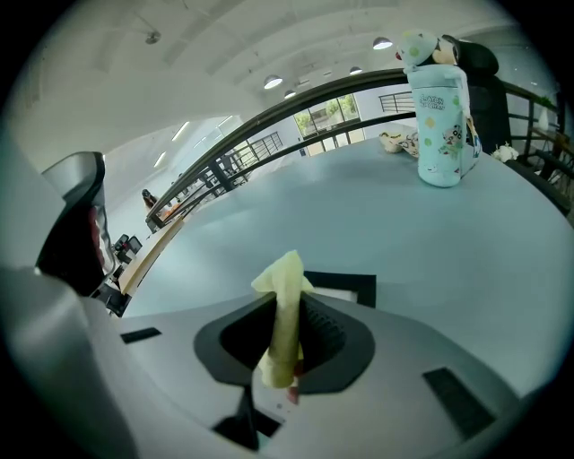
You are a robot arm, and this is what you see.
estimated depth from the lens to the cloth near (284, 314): 0.085 meters.
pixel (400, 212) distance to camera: 0.145 meters.
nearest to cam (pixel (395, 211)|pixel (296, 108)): Pixel (395, 211).
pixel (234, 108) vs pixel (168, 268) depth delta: 3.104 meters.
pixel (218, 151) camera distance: 0.726 meters.
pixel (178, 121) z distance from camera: 1.907 meters.
